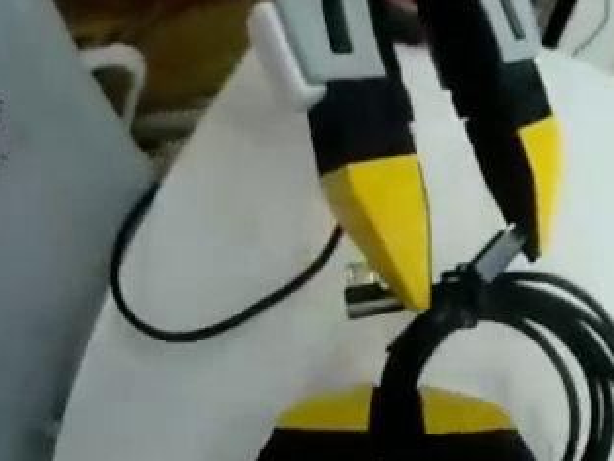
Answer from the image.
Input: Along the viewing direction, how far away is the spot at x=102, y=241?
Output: Approximately 7.9 in.
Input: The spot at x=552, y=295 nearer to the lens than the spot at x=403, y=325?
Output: Yep
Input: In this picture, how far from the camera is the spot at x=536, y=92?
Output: It's 4.7 in away.
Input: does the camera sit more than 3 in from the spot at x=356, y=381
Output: Yep
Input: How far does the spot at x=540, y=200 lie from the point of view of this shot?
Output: Somewhere near 4.8 in.
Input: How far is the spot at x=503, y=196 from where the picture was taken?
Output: 5.3 in, roughly.
